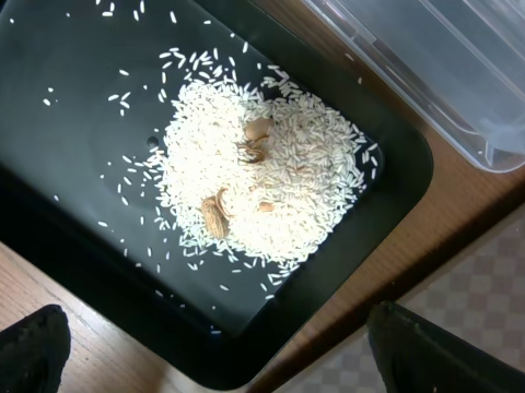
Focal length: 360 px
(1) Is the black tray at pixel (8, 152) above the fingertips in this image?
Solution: yes
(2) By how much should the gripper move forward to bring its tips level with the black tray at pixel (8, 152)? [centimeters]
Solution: approx. 15.6 cm
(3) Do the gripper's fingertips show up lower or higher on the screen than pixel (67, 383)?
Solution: higher
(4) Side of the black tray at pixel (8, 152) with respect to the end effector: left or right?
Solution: left
